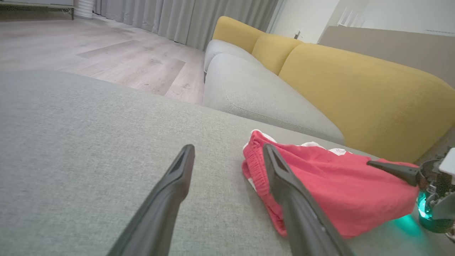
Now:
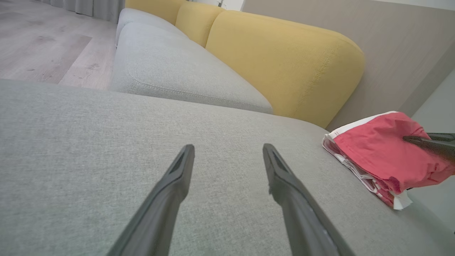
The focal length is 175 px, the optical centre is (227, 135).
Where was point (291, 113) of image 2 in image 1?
[365, 149]
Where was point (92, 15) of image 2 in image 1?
[185, 44]
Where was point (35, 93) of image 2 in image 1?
[193, 110]
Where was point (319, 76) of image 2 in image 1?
[402, 115]
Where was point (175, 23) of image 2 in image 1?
[251, 52]
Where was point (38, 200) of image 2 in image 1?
[221, 171]
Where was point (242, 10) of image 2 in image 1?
[320, 42]
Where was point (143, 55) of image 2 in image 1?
[236, 84]
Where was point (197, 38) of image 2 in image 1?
[272, 67]
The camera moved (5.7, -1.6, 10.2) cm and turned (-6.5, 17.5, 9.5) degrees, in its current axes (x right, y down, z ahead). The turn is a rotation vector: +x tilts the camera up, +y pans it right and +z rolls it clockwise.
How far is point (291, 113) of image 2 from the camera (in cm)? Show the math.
In image 1: (365, 149)
Lens distortion: small
Without the rotation = (365, 149) rotated by (6.5, -17.5, -9.5) degrees = (293, 113)
Disparity in x = 293 − 291 = 2 px, too small to triangulate
Depth ≈ 72.5 cm
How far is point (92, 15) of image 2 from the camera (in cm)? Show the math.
In image 1: (185, 44)
Lens distortion: too large to triangulate
Depth ≈ 251.2 cm
